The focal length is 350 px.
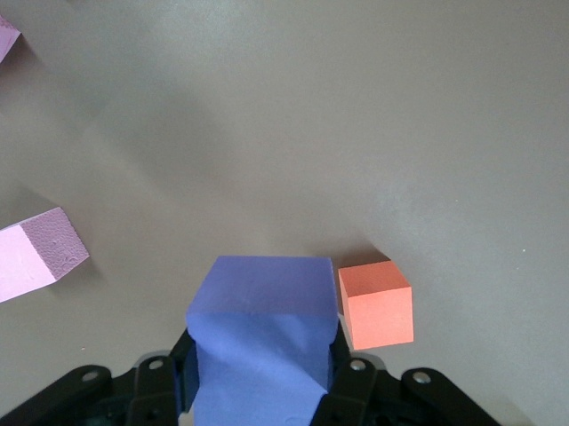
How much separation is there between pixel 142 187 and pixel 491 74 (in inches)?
14.07

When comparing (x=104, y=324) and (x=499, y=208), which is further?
(x=104, y=324)

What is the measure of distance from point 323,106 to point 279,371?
0.260 m

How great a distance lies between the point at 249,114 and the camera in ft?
1.084

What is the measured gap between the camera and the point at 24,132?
330 mm

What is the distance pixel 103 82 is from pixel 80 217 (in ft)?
0.454

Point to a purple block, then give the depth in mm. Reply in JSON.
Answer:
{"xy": [46, 249], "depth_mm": 314}

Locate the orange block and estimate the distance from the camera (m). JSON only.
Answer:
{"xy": [377, 303], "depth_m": 0.324}

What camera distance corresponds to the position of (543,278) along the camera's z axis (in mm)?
388

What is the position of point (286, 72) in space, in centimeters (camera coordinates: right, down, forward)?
(-0.1, -13.5, 32.0)

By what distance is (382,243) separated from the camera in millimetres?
371

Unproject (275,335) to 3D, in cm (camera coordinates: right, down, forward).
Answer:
(-0.5, 4.5, 13.0)

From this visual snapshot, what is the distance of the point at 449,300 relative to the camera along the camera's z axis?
0.393m

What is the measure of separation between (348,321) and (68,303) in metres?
0.310

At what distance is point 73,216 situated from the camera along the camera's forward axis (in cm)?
35.5

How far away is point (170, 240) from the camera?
0.365 metres

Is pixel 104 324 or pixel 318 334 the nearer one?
pixel 318 334

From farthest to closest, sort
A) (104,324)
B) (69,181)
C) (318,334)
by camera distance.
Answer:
(104,324) → (69,181) → (318,334)

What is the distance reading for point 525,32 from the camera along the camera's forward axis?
0.316 meters
